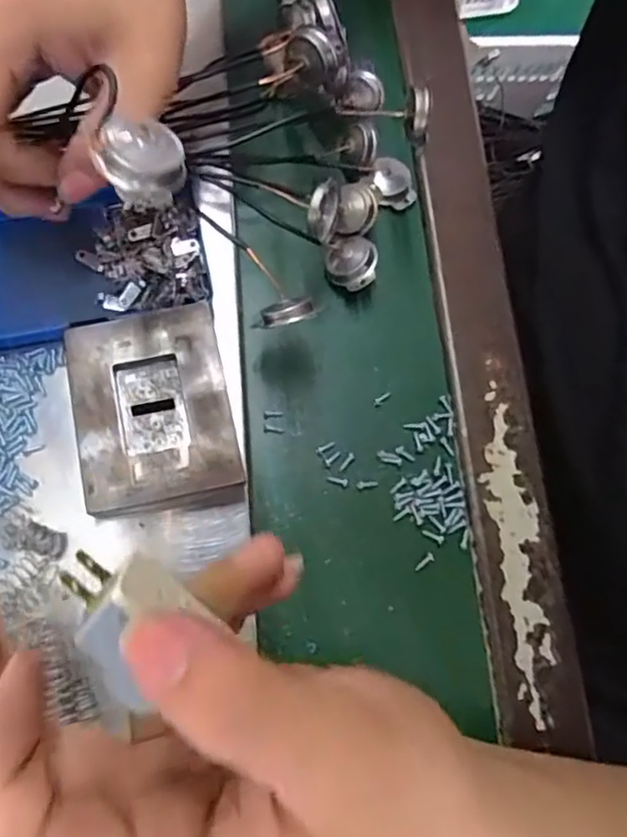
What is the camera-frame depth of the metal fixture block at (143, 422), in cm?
28.2
